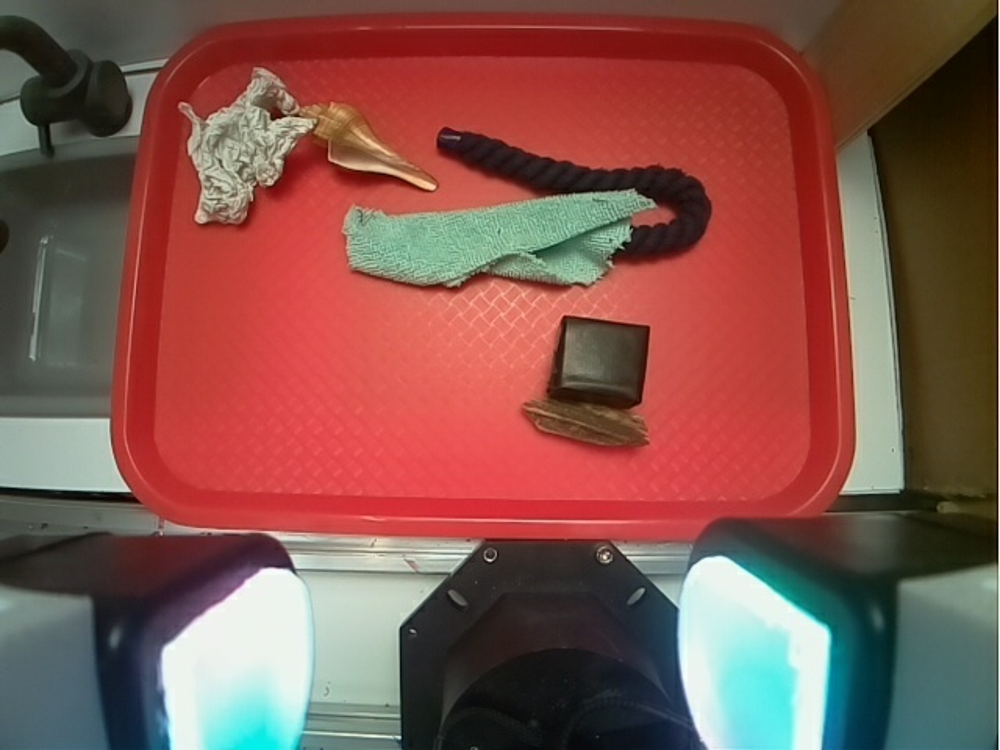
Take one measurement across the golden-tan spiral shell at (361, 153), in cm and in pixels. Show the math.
Real size ≈ 2.7 cm
Edges: (348, 169), (377, 136)
Size in pixels = √((377 − 348)² + (169 − 136)²) = 44 px
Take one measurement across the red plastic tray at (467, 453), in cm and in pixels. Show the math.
Real size ≈ 43.4 cm
Edges: (126, 264), (844, 286)
Size in pixels = √((844 − 126)² + (286 − 264)²) = 718 px
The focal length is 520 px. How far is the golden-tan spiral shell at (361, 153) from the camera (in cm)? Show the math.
Distance = focal length × real size / size in pixels = 520 × 2.7 / 44 = 31.9 cm
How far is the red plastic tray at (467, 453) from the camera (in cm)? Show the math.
Distance = focal length × real size / size in pixels = 520 × 43.4 / 718 = 31.4 cm
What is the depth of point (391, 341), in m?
0.310
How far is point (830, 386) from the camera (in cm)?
29.2
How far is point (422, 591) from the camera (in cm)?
30.5
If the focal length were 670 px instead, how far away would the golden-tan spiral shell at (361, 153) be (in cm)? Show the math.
Distance = focal length × real size / size in pixels = 670 × 2.7 / 44 = 41.1 cm
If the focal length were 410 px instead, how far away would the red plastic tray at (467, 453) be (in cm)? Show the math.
Distance = focal length × real size / size in pixels = 410 × 43.4 / 718 = 24.8 cm
